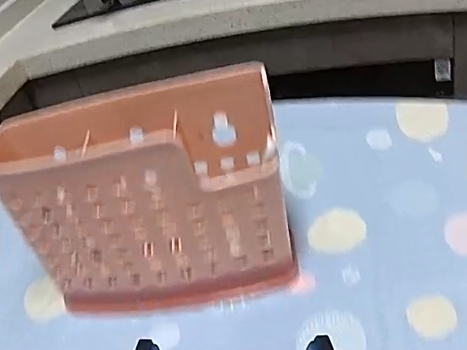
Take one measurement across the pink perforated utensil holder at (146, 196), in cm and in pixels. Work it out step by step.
True span: about 15.5 cm
Edge pixels: (116, 93), (160, 308)
Span in the image = sqrt((160 - 116)^2 + (308 - 93)^2) = 219 px
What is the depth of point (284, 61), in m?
0.71
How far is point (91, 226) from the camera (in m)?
0.31
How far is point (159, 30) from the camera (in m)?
0.68
